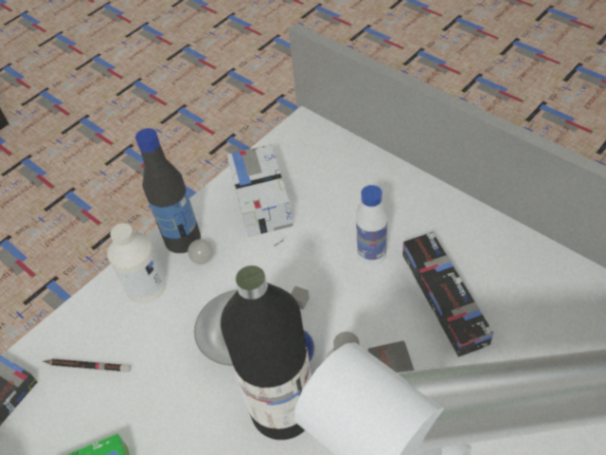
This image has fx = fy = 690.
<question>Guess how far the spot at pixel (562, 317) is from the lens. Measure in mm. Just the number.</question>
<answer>975</answer>
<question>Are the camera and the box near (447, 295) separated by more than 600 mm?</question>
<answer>Yes.</answer>
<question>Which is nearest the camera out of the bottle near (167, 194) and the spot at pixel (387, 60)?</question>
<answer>bottle near (167, 194)</answer>
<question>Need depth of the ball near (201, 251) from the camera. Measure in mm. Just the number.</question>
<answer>1055</answer>
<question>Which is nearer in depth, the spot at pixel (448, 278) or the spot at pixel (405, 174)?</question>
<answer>spot at pixel (448, 278)</answer>
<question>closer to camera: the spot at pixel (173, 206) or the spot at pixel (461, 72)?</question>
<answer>spot at pixel (173, 206)</answer>
